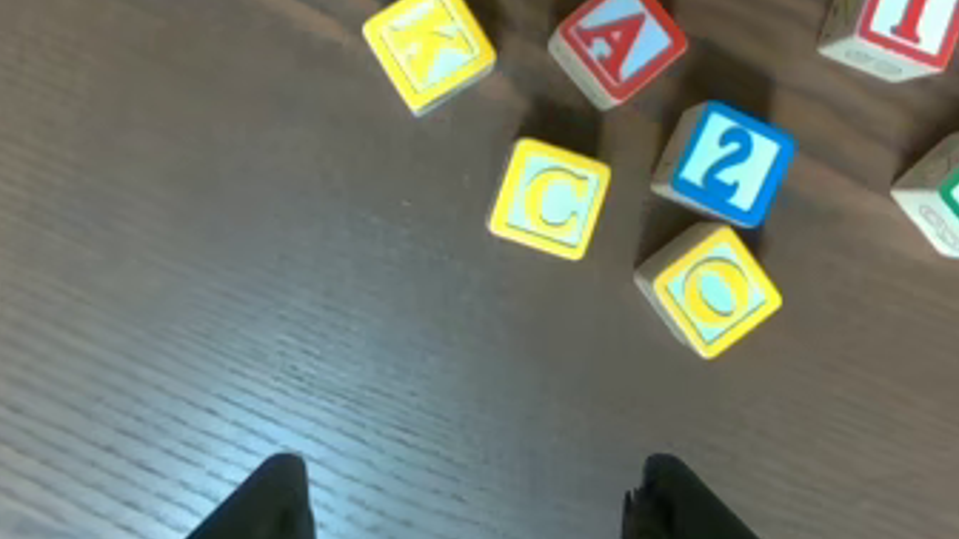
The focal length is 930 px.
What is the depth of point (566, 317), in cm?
30.4
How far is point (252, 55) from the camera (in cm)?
30.3
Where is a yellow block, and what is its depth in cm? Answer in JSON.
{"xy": [429, 38], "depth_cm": 27.4}
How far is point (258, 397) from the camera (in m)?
0.302
